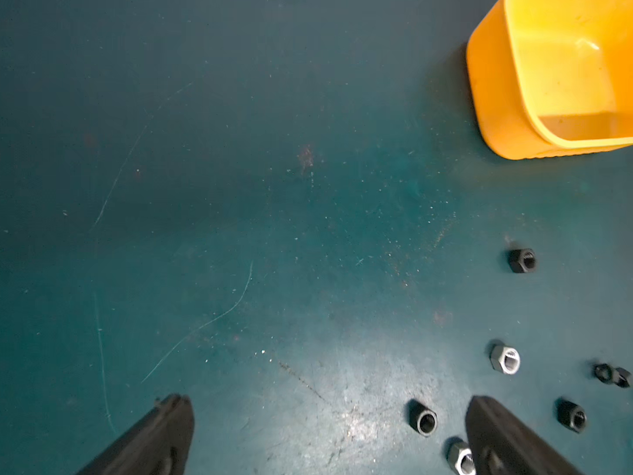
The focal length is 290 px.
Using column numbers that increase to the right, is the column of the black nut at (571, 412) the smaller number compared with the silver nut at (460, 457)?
No.
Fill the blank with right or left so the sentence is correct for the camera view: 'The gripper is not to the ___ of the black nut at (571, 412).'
Right.
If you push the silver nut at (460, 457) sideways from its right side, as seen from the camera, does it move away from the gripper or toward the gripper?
Toward the gripper.
